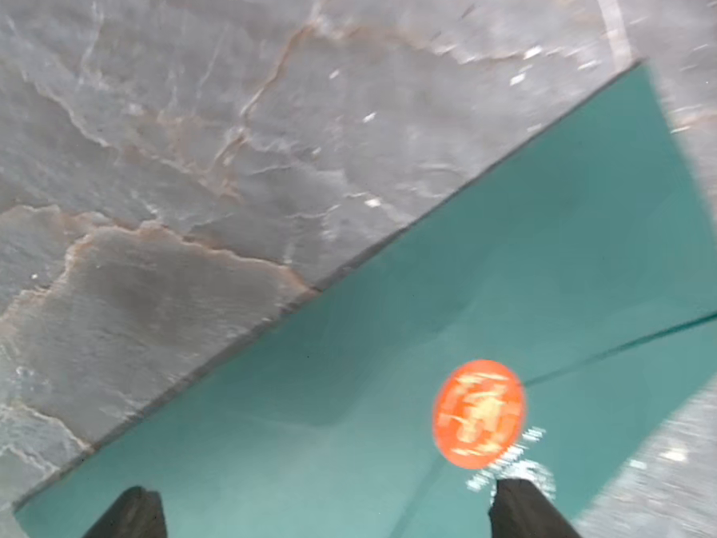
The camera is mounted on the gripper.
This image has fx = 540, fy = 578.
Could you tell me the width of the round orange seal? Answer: 3.2 centimeters
